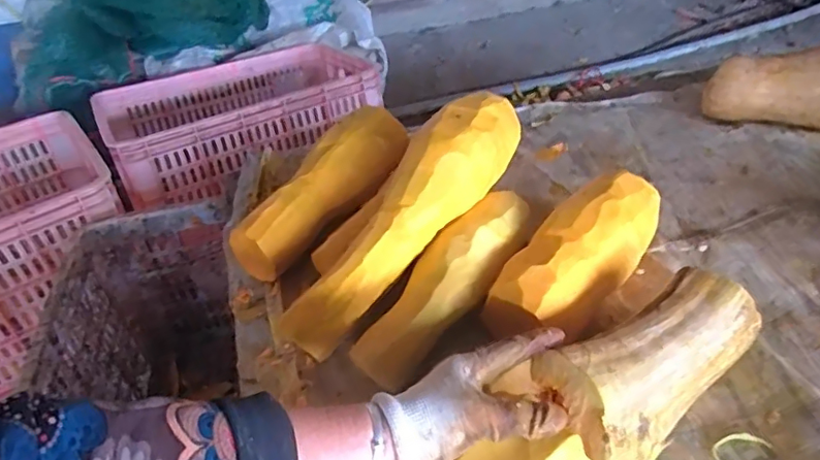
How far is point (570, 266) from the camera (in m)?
0.56
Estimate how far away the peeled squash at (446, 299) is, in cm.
59.2
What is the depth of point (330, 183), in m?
0.68
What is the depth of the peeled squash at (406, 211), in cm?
61.7
